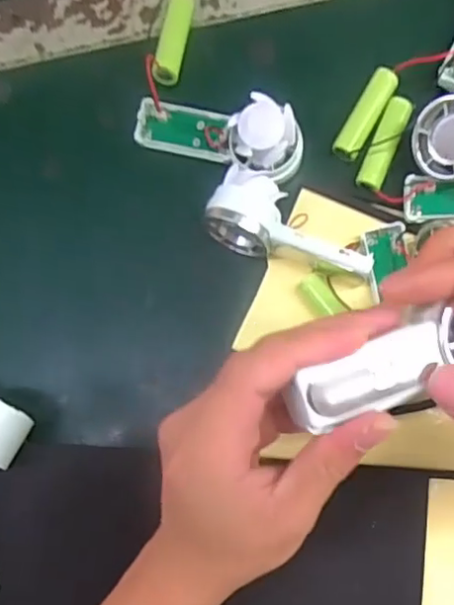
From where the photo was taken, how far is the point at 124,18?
0.396 m

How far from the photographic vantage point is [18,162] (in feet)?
1.249

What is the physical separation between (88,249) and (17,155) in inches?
2.71

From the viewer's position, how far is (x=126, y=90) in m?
0.376

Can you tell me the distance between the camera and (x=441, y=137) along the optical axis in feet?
1.054

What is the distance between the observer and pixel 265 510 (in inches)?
8.82

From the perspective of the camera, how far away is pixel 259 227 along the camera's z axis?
32.3cm

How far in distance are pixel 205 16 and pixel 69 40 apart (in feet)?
0.267

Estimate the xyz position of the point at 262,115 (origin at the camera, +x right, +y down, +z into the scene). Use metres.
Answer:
(0.021, -0.093, 0.330)

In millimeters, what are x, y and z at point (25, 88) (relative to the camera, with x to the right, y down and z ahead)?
(-116, -120, 394)

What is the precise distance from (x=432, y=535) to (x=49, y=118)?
32.7cm

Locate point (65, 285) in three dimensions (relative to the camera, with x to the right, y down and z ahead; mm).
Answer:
(-93, -7, 368)

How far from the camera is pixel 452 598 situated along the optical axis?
11.43 inches

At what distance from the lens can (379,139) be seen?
13.64 inches

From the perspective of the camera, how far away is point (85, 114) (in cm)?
37.8

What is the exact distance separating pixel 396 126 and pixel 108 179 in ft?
0.545

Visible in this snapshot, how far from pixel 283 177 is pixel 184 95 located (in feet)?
0.257

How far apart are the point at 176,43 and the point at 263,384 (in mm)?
242
